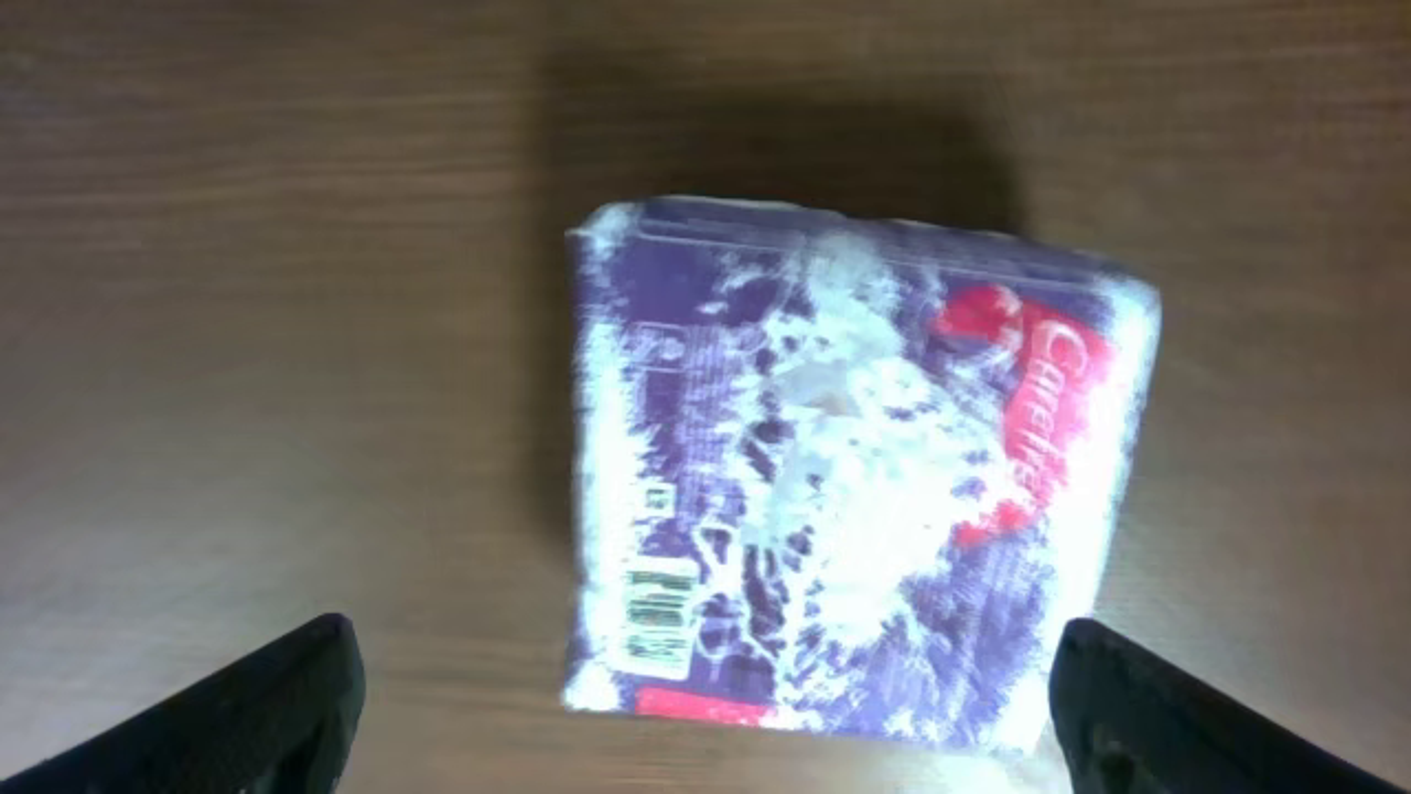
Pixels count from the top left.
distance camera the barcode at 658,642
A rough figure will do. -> 0.16 m
